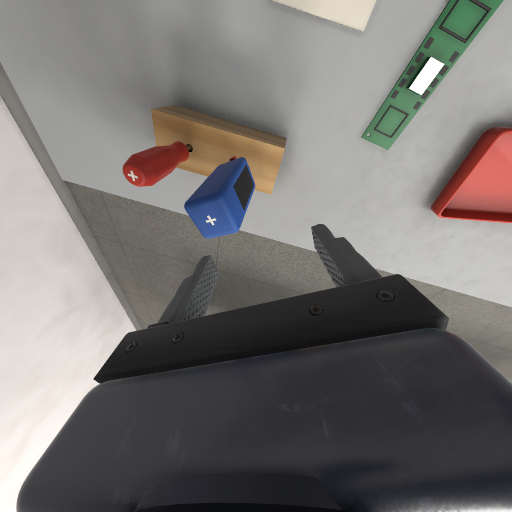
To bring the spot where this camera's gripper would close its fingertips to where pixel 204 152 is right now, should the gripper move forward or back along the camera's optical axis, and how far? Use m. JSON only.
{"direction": "forward", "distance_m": 0.119}

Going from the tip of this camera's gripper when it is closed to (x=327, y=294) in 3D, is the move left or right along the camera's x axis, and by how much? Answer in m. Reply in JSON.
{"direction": "right", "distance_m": 0.020}

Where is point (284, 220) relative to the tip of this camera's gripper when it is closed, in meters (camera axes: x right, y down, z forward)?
(0.059, -0.076, 0.255)

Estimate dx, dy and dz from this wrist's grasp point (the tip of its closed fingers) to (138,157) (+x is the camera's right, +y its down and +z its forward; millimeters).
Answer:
(-122, -94, 26)

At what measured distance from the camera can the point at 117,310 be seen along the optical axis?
8.538 ft

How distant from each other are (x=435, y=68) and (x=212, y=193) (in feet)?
1.04

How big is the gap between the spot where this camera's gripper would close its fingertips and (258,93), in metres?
0.27

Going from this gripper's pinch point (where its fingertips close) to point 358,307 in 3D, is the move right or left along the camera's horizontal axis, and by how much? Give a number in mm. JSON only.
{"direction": "right", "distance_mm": 26}

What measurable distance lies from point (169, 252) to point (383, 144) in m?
1.89

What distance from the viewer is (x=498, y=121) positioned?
0.25 metres

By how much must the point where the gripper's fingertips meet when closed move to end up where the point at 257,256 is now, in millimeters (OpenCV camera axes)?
(9, 9, 1523)

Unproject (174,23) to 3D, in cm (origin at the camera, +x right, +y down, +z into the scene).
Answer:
(-10.7, -30.5, 24.0)

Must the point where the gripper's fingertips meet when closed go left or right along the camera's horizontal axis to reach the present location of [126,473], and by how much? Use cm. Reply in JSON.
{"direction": "left", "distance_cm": 3.2}

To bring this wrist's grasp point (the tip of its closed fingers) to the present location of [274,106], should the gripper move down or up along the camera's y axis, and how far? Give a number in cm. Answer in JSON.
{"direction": "up", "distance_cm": 22.5}

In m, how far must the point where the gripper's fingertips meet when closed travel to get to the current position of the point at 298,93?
0.26

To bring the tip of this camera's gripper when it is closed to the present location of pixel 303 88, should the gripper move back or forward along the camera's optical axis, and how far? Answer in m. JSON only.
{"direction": "forward", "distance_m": 0.106}

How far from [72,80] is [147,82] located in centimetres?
13.3

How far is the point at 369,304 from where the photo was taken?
0.179 feet

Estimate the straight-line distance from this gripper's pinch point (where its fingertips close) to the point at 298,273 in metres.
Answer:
1.65

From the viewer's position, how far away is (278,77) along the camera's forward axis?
258 millimetres
